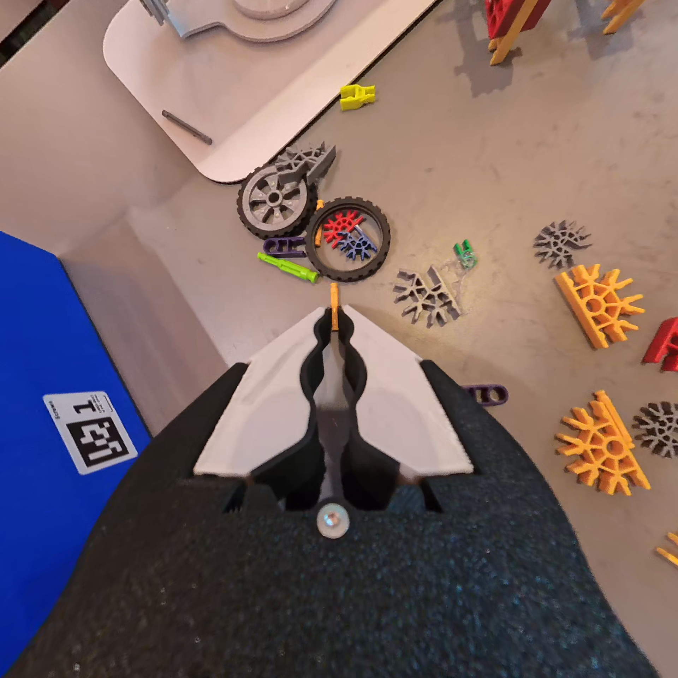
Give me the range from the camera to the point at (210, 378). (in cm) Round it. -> ~16 cm
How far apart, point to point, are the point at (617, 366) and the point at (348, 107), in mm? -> ~190 mm
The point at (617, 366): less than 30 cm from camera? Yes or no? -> yes
